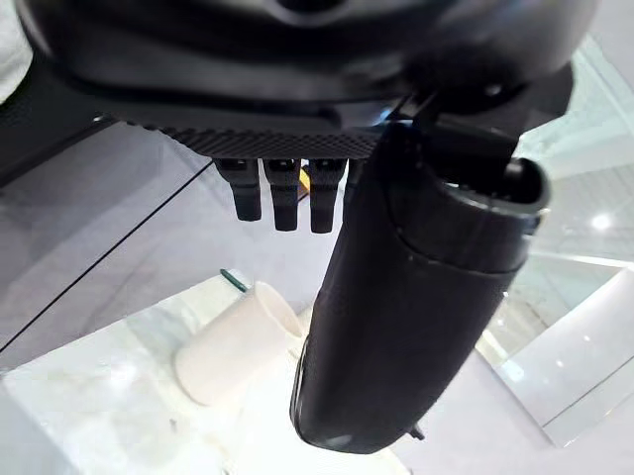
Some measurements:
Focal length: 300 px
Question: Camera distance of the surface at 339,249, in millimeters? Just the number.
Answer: 65

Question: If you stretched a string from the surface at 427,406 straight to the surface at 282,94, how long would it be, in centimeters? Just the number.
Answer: 7.6

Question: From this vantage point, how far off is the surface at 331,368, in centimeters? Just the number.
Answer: 7.1

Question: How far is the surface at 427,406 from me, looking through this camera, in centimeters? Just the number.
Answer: 7.4

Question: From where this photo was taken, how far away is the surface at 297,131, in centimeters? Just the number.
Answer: 6.1

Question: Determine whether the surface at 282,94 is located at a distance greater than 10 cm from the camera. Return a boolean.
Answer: False

